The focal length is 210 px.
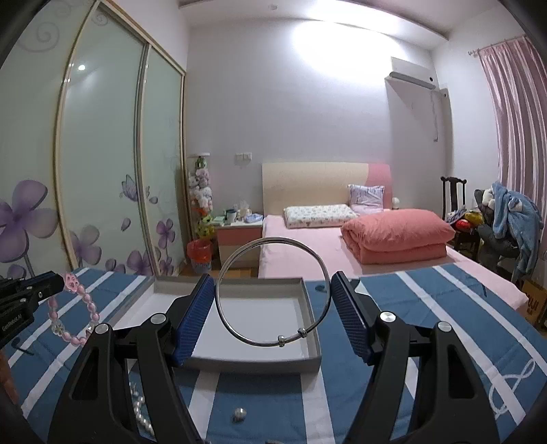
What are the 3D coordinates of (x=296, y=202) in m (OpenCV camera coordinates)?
(0.247, -0.204, 2.190)

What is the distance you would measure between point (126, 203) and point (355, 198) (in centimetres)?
207.2

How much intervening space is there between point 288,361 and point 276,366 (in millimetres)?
17

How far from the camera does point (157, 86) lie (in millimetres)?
1397

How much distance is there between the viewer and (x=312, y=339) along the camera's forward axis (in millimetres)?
261

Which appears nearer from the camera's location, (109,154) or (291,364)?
(291,364)

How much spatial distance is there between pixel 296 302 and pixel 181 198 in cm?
208.0

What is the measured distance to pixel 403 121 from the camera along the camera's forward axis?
2.030 m

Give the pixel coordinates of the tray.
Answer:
(313,336)

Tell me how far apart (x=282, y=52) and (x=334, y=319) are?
2.630m

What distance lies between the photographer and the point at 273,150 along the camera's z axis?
2.141 m

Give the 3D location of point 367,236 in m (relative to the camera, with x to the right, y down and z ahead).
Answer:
(0.516, 0.078, 1.078)

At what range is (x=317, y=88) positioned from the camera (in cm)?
197.5

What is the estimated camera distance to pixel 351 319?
0.079 metres

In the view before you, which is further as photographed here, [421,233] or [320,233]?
[320,233]

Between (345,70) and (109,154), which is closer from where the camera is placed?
(109,154)

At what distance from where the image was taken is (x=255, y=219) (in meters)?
2.064

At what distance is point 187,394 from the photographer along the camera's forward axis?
174 millimetres
